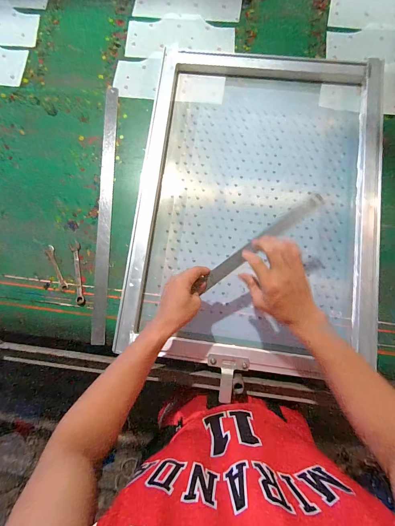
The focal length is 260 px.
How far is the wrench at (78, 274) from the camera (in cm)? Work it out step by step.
Opposite edges: (75, 244), (81, 306)
Real size parallel to the image plane ≈ 14.6 cm
Size in the image = sqrt((81 - 75)^2 + (306 - 244)^2) = 62 px
Distance = focal length * real size / size in the image = 260 * 14.6 / 62 = 61.2 cm
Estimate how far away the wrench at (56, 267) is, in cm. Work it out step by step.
Opposite edges: (47, 245), (64, 290)
Real size parallel to the image plane ≈ 11.3 cm
Size in the image = sqrt((64 - 47)^2 + (290 - 245)^2) = 48 px
Distance = focal length * real size / size in the image = 260 * 11.3 / 48 = 61.2 cm
